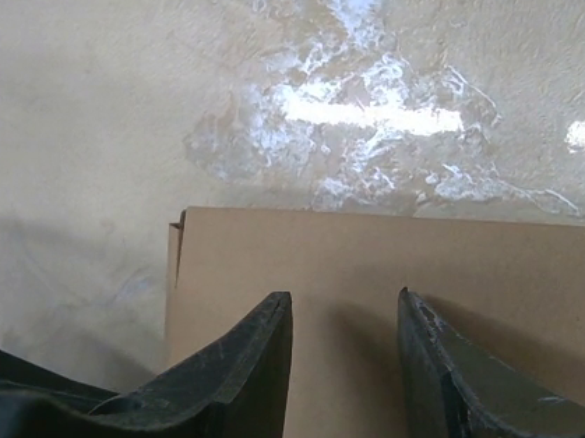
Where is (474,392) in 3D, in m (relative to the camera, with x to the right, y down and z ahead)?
(0.026, 0.025, 0.077)

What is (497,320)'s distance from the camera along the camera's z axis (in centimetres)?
13.7

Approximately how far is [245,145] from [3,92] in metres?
0.157

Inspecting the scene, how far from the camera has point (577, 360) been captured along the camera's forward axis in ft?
0.415

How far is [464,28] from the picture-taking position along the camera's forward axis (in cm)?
17.4

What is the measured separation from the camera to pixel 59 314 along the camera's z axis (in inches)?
10.84

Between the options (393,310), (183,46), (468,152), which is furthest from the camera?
(183,46)

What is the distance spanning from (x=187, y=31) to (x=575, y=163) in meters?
0.161

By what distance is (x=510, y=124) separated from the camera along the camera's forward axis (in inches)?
6.52

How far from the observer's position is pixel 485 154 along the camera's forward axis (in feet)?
0.556

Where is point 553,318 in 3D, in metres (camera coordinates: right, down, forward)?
(0.065, 0.025, 0.130)

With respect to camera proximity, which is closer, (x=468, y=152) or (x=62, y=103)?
(x=468, y=152)

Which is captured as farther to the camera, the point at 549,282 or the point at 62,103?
the point at 62,103

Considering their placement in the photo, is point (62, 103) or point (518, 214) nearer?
point (518, 214)

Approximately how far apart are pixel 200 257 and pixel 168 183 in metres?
0.063

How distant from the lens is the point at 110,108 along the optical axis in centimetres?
25.7

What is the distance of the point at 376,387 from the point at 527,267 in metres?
0.052

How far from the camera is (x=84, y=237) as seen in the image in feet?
0.873

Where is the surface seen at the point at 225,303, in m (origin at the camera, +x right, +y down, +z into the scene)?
(-0.021, 0.027, 0.179)

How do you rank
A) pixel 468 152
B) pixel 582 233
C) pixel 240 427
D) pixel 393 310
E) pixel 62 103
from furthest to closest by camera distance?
pixel 62 103, pixel 468 152, pixel 393 310, pixel 582 233, pixel 240 427

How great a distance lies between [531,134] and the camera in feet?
0.532

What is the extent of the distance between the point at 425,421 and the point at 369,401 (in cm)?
5.8
